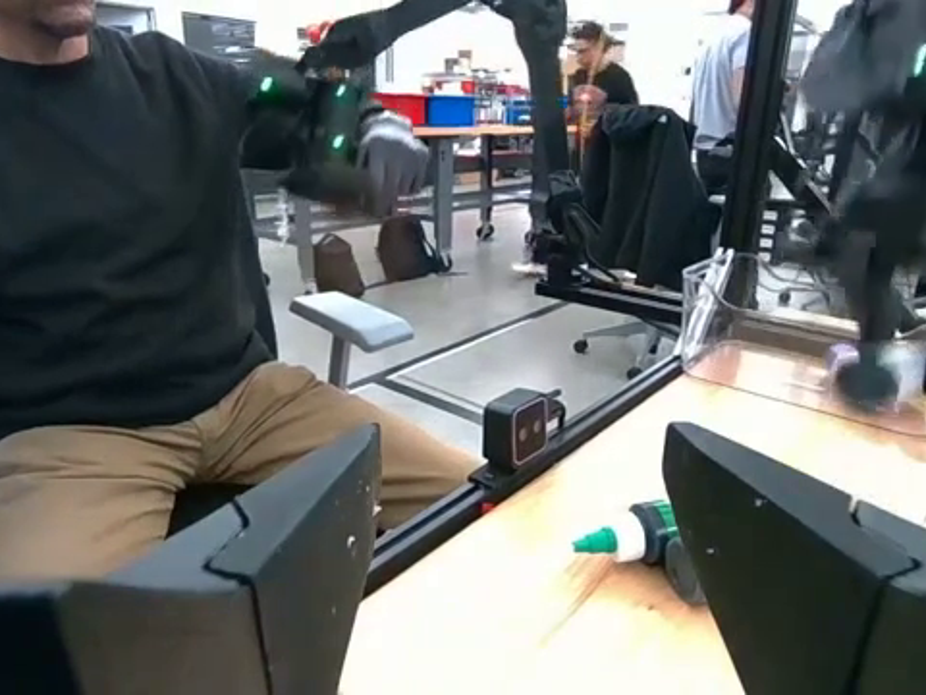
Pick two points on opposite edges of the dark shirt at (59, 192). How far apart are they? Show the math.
True size ≈ 36.8 cm
Endpoints: (51, 65), (74, 424)
Apparent size = √((74 − 51)² + (424 − 65)²) = 360 px
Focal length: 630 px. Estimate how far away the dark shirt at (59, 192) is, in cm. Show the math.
Depth = focal length × true size ÷ apparent size = 630 × 36.8 ÷ 360 = 64.4 cm
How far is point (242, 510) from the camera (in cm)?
7.3
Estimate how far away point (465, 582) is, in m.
0.354
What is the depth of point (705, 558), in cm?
9.2
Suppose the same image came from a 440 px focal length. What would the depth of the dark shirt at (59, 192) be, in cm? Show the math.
Depth = focal length × true size ÷ apparent size = 440 × 36.8 ÷ 360 = 45.0 cm
